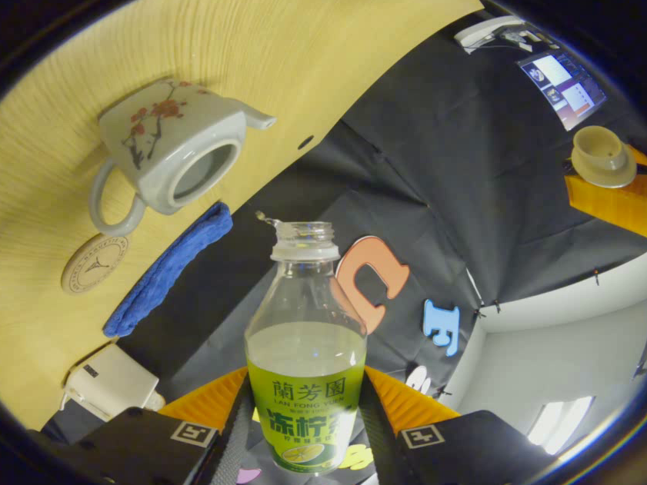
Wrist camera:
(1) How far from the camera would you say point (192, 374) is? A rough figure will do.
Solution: About 20 in
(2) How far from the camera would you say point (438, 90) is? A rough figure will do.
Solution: About 27 in
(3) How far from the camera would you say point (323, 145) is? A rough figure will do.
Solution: About 36 in
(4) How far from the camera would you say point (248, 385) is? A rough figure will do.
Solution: About 4 in
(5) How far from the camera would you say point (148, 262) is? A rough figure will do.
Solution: About 13 in
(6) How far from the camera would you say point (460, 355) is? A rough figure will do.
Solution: About 48 in
